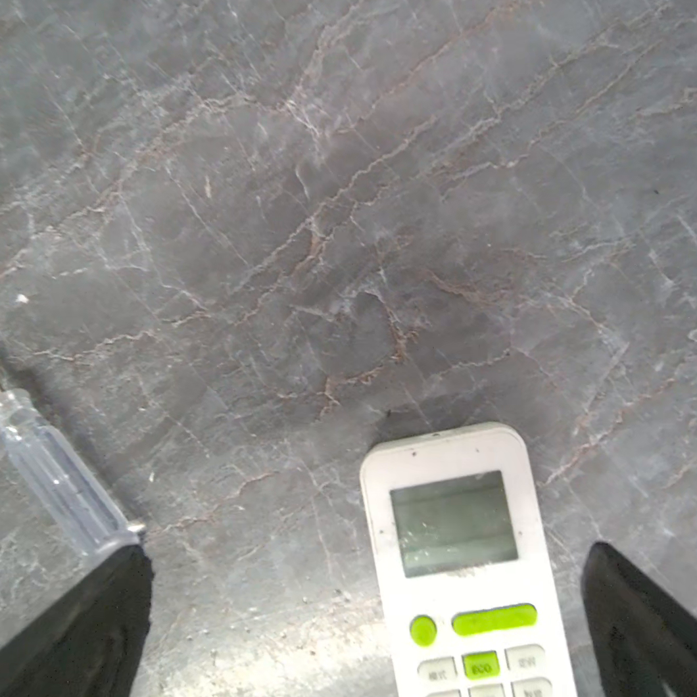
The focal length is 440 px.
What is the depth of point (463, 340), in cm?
16.0
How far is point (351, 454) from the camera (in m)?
0.16
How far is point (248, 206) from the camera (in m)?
0.17
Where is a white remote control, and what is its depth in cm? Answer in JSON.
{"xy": [484, 677], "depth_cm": 13.8}
